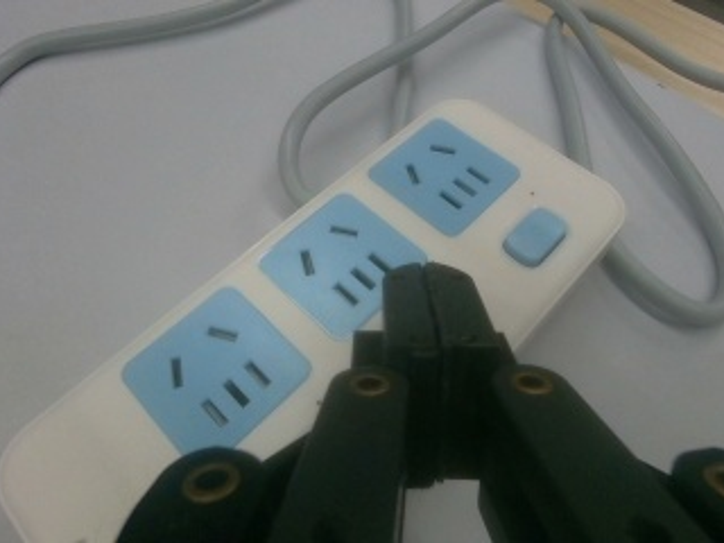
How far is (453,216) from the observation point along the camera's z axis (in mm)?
138

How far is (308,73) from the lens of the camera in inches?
8.50

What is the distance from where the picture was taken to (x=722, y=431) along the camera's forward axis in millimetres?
137

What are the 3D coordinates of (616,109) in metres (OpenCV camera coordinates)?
(0.105, -0.067, 0.198)

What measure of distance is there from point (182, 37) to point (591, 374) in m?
0.223

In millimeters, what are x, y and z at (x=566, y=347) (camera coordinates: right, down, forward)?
(63, 23, 150)

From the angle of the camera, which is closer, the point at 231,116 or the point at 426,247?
the point at 426,247

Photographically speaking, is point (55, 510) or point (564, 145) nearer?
point (55, 510)

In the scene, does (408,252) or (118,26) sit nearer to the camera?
(408,252)

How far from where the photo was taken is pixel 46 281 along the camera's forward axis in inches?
6.56

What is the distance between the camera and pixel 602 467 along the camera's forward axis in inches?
2.10

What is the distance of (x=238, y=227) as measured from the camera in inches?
6.94

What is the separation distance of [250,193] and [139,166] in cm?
4.6

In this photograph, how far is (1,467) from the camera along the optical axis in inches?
4.35

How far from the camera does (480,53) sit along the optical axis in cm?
21.7

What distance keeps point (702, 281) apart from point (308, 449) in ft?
0.514

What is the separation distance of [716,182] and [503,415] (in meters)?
0.171

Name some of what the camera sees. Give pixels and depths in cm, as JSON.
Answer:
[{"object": "blue switch", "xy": [535, 238], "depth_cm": 13.3}]
